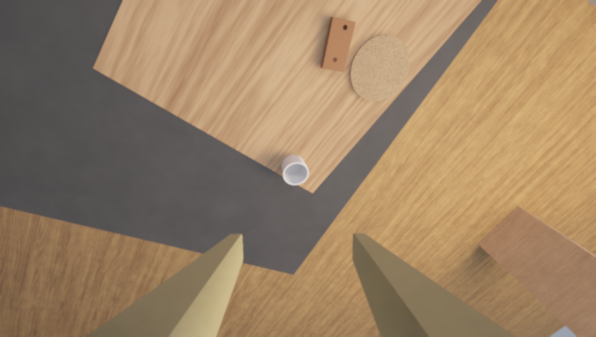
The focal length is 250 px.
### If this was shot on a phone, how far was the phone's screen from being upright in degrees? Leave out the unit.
59

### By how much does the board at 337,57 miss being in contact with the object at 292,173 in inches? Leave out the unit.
5.3

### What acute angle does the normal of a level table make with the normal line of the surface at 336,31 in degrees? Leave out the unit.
0

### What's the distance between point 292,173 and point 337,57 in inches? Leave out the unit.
7.5

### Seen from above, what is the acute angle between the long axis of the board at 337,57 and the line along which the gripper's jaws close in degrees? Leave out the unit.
80

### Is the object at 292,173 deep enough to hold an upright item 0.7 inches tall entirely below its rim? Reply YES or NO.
YES

